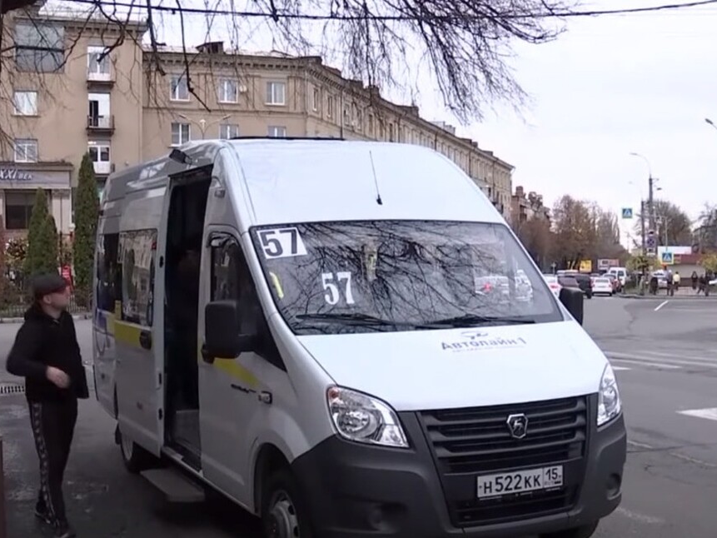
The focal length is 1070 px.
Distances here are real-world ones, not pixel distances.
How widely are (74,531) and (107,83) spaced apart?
195ft

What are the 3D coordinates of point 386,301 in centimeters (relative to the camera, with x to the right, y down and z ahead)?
(17, 19, 632)

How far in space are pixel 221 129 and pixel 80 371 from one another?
159 ft

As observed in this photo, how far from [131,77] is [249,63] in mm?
1249

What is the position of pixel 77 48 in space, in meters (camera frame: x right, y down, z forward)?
(-3.07, -2.41, 11.57)

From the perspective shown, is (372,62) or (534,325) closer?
(534,325)

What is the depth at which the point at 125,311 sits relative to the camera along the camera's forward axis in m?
9.31

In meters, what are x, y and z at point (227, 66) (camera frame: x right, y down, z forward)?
(-1.35, -2.10, 11.01)

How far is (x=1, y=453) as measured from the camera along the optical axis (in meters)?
5.38

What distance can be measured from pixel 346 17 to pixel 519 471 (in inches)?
228

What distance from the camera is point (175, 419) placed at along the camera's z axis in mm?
8082

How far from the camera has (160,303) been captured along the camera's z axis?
7.93 meters

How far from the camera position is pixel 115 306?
984cm

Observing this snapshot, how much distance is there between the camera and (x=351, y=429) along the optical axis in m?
5.42

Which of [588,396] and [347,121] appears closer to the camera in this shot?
[588,396]

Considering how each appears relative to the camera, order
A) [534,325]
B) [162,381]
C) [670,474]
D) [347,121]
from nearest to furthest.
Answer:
[534,325] < [162,381] < [670,474] < [347,121]

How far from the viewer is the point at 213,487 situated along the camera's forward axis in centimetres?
718

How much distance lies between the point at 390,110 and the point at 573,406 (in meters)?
6.16

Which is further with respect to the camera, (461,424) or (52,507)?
(52,507)

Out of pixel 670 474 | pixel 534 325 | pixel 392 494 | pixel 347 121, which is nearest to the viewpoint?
pixel 392 494

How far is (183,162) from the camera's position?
26.0ft

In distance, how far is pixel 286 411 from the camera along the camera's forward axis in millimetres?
5783

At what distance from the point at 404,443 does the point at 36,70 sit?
8.31 m
